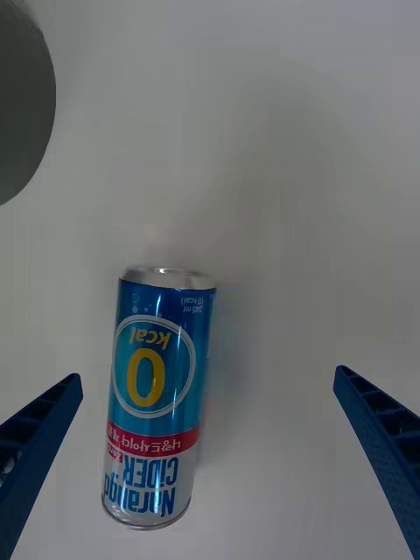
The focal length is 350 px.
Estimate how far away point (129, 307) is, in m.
0.167
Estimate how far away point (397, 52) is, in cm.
16.2
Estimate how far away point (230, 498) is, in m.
0.210
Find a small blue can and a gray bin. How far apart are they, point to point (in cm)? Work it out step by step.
Small blue can: pixel (157, 398), depth ≈ 16.7 cm
Gray bin: pixel (17, 115), depth ≈ 21.7 cm
Gap across the image ≈ 18.9 cm
Depth gap = 21.7 - 16.7 = 5.0 cm
Straight-line distance = √(gap across the image² + depth gap²) = √(18.9² + 5.0²) = 19.6 cm
